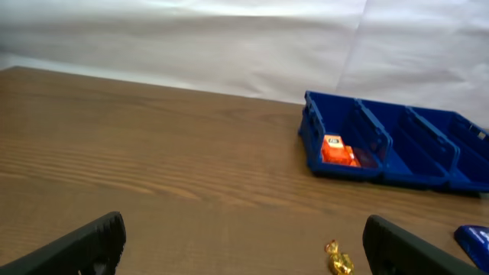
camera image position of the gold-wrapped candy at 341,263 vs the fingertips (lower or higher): lower
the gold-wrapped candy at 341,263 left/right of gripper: right
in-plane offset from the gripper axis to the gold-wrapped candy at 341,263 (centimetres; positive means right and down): (10.0, 15.6)
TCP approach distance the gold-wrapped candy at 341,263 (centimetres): 10.7
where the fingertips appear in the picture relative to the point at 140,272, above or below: above
